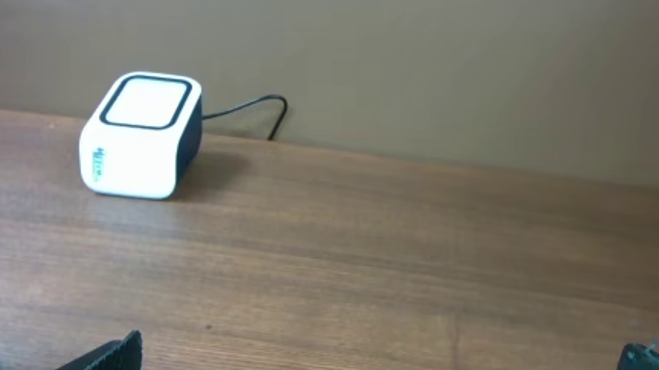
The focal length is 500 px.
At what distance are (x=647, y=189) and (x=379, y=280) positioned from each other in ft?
1.38

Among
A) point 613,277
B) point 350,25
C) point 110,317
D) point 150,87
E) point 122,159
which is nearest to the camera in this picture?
point 110,317

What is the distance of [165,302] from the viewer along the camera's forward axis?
1.205 feet

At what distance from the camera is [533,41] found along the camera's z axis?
1.811 ft

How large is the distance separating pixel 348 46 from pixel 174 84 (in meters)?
0.20

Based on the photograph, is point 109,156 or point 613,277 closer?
point 613,277

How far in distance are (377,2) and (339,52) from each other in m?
0.07

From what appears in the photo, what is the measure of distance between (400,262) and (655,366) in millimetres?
352

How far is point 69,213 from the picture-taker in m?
0.46

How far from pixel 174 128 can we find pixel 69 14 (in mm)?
247

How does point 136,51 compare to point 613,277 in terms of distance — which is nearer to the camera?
point 613,277

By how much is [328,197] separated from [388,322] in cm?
18.7

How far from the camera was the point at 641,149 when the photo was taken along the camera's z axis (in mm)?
592

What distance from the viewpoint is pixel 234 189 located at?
0.52 m

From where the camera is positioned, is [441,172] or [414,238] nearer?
[414,238]

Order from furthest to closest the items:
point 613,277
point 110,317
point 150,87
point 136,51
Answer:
point 136,51
point 150,87
point 613,277
point 110,317

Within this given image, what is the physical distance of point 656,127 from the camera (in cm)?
57.6

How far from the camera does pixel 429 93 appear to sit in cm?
59.4

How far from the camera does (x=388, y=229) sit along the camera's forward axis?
0.47 m

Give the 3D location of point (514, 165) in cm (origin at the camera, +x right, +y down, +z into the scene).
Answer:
(24.1, -2.6, 62.2)

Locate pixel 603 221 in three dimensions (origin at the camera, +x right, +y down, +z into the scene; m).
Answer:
(0.301, 0.040, 0.515)

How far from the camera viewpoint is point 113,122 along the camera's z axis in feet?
1.59

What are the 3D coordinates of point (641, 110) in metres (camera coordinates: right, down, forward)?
(0.382, -0.092, 0.569)
